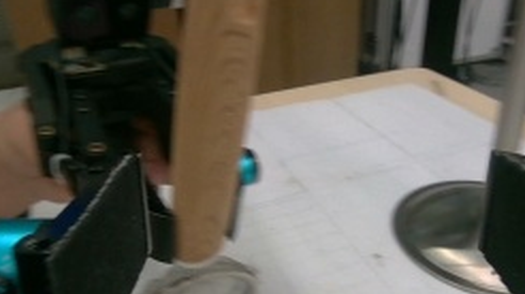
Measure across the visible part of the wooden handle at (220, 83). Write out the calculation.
Physical size ≈ 1.9 cm
Endpoints: (177, 79), (252, 87)
Apparent size = sqrt((252 - 177)^2 + (87 - 79)^2) = 75 px
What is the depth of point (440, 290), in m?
0.32
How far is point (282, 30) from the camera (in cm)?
194.2
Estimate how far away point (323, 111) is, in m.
0.60
